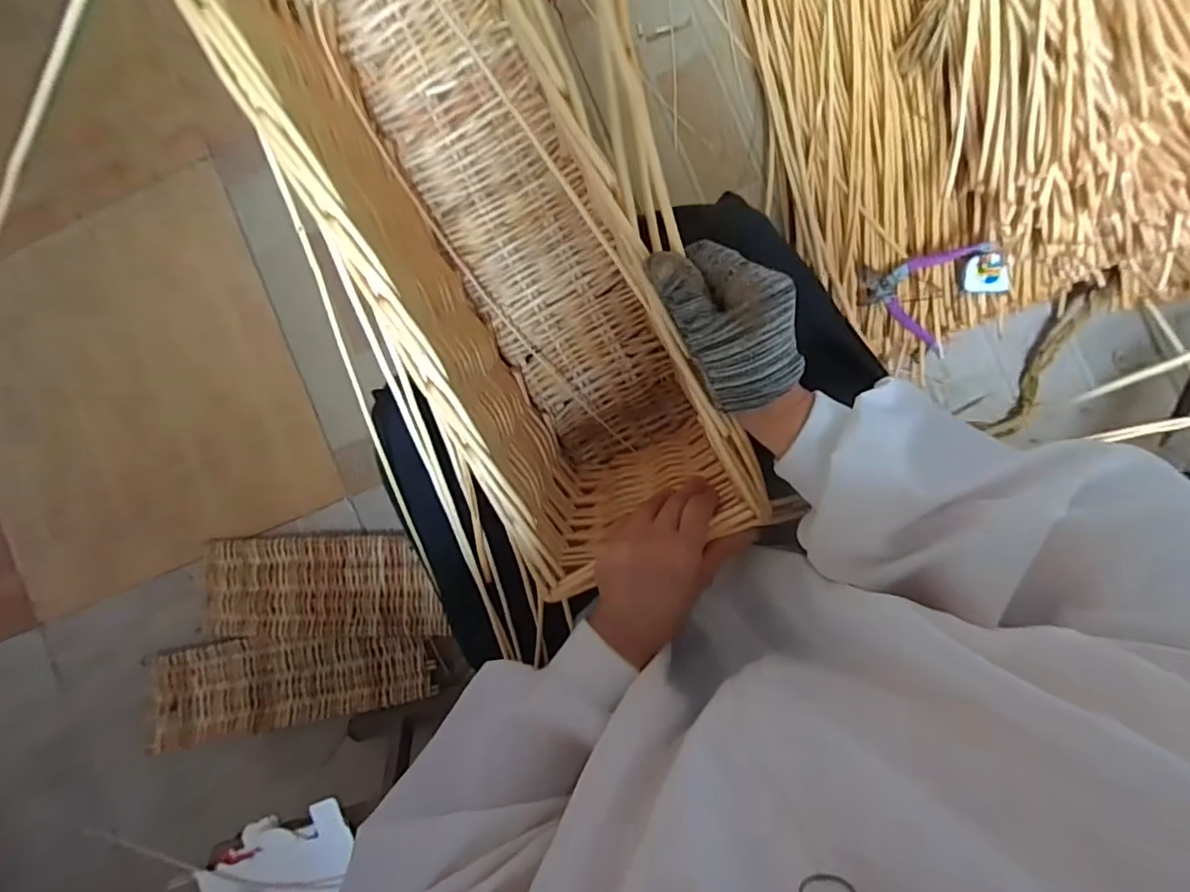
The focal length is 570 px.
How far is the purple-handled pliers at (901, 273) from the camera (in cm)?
75.7
